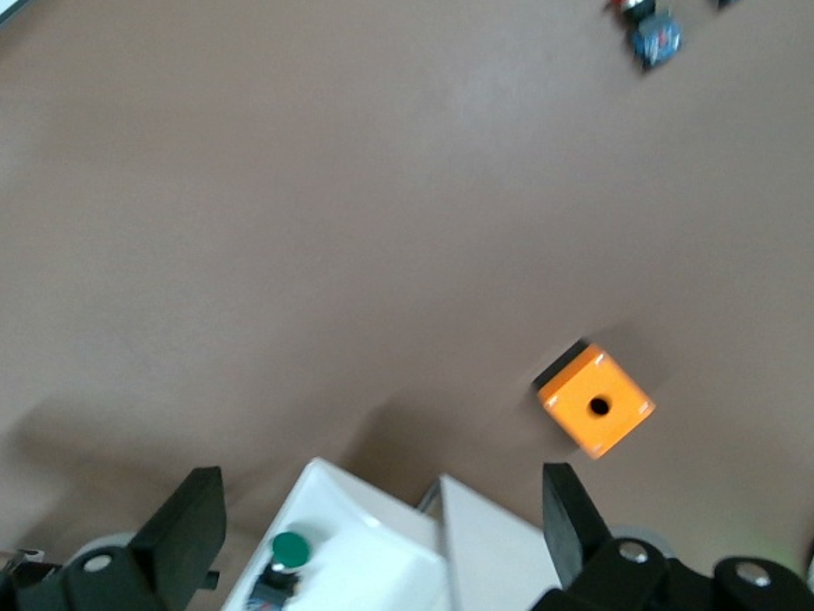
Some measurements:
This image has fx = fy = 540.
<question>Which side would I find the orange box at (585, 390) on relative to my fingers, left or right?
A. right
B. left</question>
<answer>A</answer>
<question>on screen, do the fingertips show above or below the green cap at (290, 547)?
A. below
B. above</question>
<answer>B</answer>
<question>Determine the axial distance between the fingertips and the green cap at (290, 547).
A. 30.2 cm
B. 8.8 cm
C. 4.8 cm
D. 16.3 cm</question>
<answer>A</answer>
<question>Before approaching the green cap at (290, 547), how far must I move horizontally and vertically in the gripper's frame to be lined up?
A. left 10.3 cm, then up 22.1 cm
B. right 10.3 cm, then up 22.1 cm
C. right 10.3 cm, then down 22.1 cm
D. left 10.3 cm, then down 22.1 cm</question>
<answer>D</answer>
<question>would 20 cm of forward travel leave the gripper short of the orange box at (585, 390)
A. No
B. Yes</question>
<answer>B</answer>
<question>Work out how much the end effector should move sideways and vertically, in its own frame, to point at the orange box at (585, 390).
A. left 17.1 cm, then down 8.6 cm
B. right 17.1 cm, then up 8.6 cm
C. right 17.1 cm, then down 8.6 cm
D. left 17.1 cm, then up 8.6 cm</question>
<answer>C</answer>
